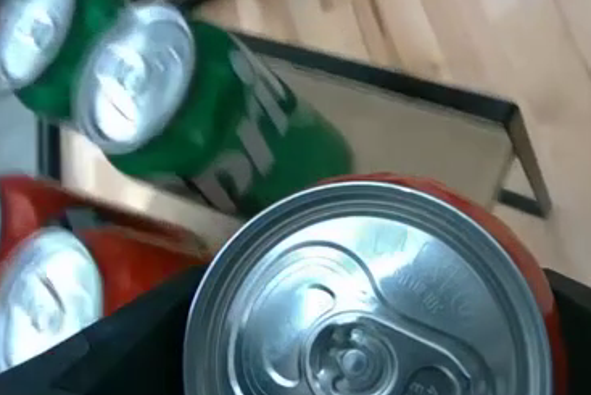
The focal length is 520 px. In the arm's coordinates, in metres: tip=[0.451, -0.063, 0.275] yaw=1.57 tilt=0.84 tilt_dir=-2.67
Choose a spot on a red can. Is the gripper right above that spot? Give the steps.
Red can: at (369, 337)
Where the gripper would land: (370, 289)
Offset right in the image ≈ 0.010 m
Offset up in the image ≈ -0.013 m
Image right, in the arm's axes = (cos(yaw), sin(yaw)) = (cos(1.57), sin(1.57)) = (0.001, 1.000)
Image up, in the arm's axes = (-sin(yaw), cos(yaw)) = (-1.000, 0.001)
Move = offset right × image right + offset up × image up = 0.010 × (0.001, 1.000) + (-0.013) × (-1.000, 0.001) = (0.013, 0.010) m
Target = tip + move = (0.451, -0.063) + (0.013, 0.010) = (0.464, -0.053) m
Distance to move = √(0.013² + 0.010²) = 0.016 m
Lined up (within 0.02 m)? 0.016 < 0.02, so yes
